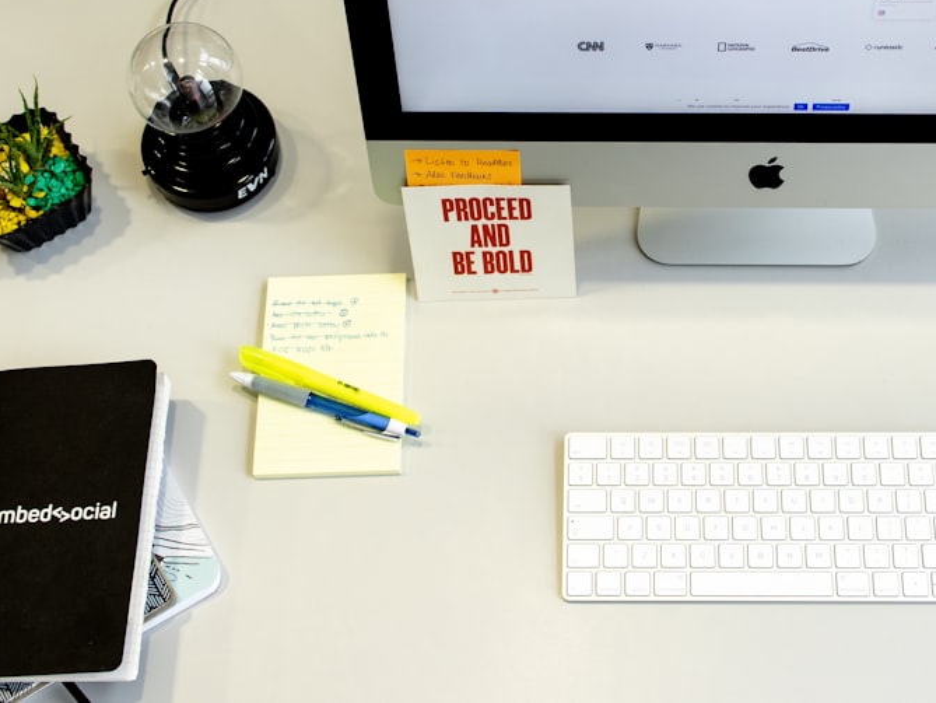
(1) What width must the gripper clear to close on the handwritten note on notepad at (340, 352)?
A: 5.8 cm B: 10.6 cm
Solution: B
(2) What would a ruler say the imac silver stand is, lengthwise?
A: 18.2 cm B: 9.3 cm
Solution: A
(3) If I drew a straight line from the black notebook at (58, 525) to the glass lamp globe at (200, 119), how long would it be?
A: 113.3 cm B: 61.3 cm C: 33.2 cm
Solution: C
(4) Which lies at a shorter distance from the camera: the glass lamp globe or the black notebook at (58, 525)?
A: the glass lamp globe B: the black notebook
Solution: B
